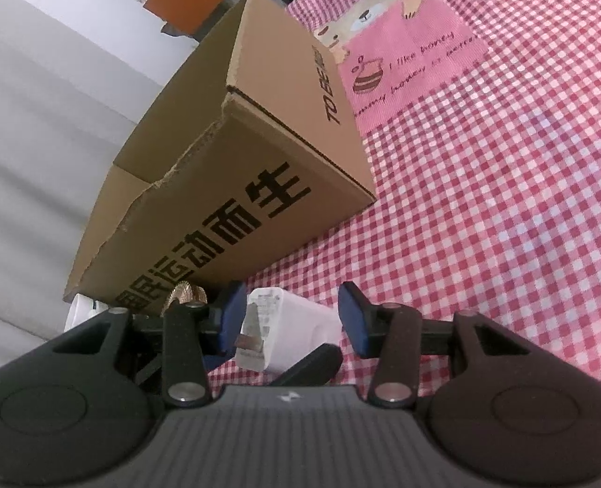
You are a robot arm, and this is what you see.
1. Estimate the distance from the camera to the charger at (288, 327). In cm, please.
14.8 centimeters
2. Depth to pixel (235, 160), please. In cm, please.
16.9 centimeters
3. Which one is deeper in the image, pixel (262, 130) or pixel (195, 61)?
pixel (195, 61)
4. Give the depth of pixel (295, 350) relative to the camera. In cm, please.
14.9 centimeters
